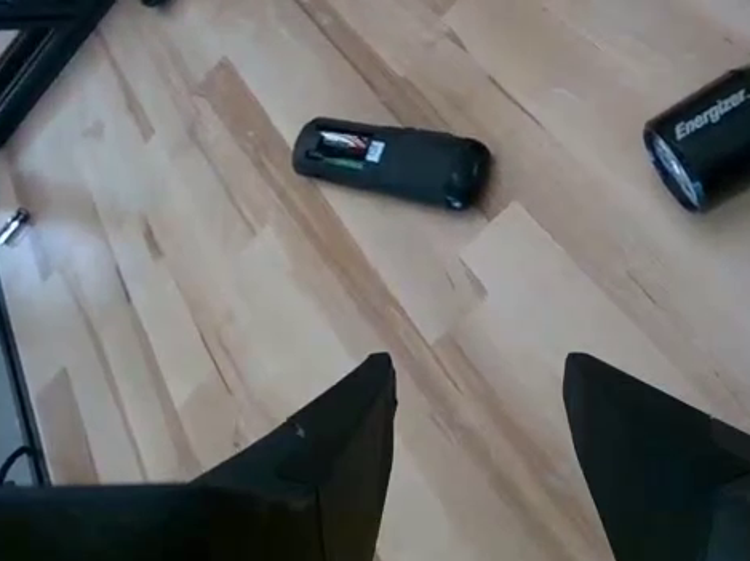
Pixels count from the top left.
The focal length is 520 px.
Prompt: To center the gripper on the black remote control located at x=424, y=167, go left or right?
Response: left

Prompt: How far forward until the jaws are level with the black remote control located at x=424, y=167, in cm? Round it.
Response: 20

